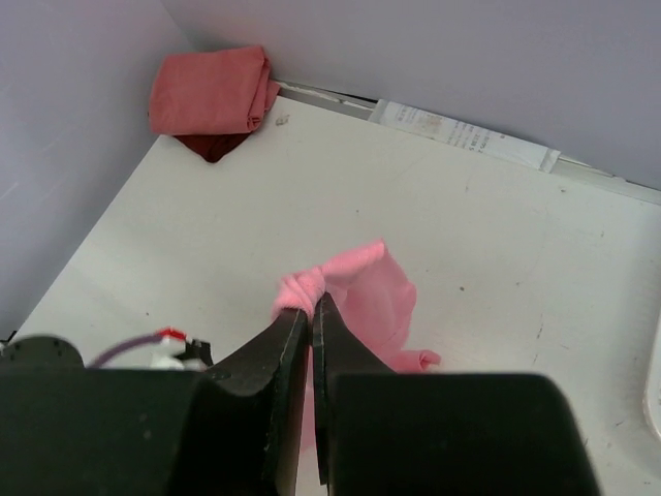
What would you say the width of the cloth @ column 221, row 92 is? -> About 25.3 cm.
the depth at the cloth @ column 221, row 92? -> About 76.8 cm.
